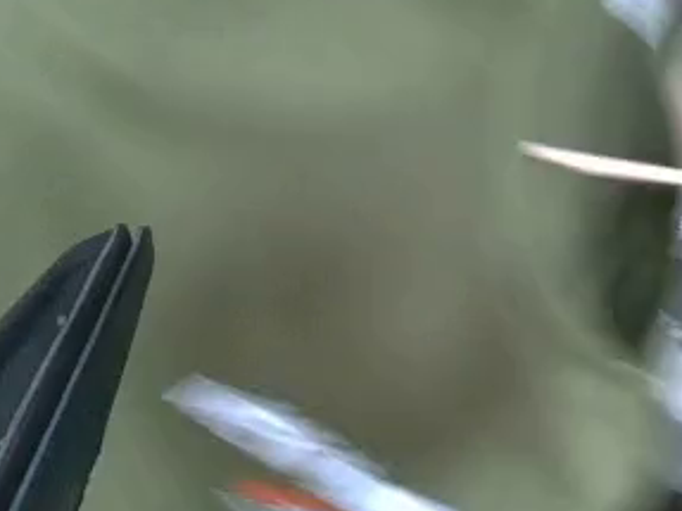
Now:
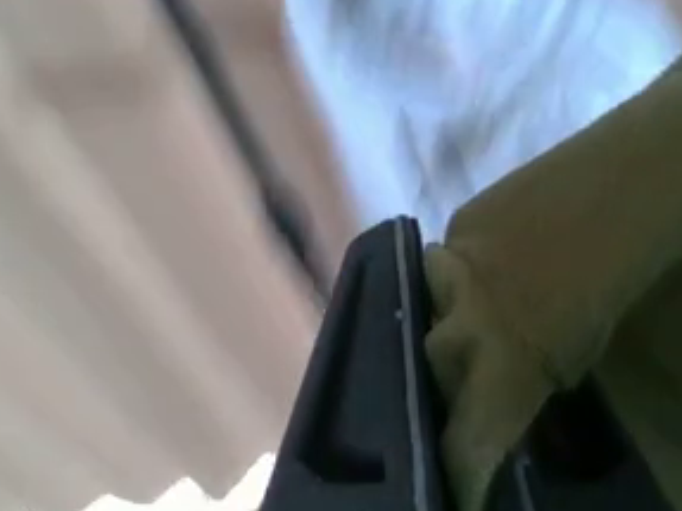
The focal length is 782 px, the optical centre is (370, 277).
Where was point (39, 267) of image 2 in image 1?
out of view
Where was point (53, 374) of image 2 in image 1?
out of view
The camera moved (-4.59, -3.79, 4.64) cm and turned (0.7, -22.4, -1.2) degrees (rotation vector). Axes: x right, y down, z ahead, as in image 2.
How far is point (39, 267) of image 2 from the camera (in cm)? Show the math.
Match in image 1: out of view, so can't triangulate
Depth ≈ 96.7 cm
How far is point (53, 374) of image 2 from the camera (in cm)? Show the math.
Match in image 1: out of view, so can't triangulate
Depth ≈ 111.3 cm
